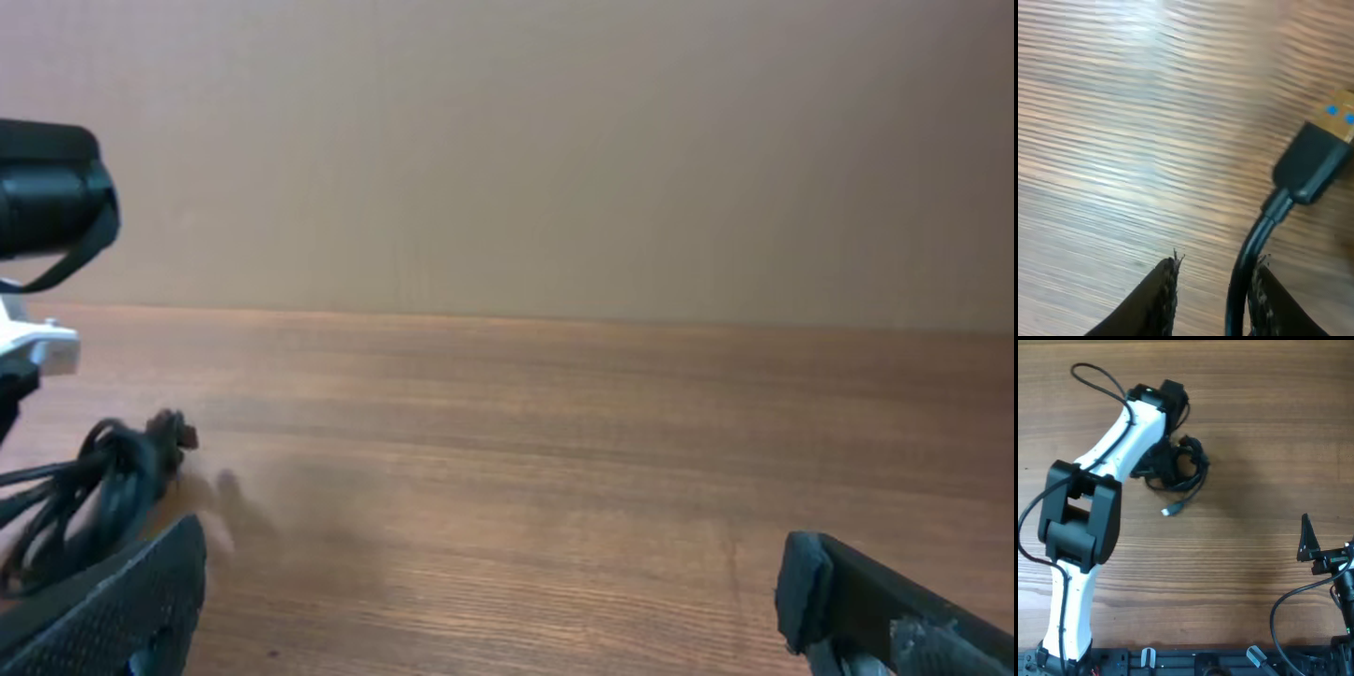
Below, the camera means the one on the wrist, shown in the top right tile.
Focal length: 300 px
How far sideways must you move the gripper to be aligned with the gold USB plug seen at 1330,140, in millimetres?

Right 33 millimetres.

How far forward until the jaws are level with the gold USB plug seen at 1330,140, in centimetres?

1.0 centimetres.

